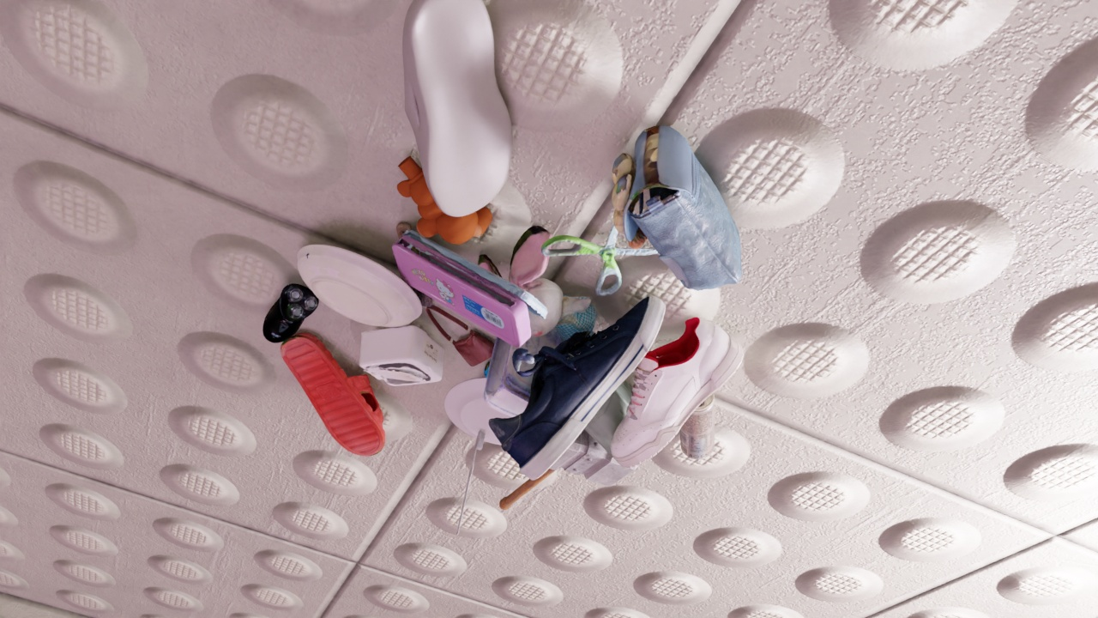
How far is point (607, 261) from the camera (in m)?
0.970
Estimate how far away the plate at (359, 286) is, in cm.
106.6
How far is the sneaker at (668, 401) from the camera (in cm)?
107.9
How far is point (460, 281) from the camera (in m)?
0.935
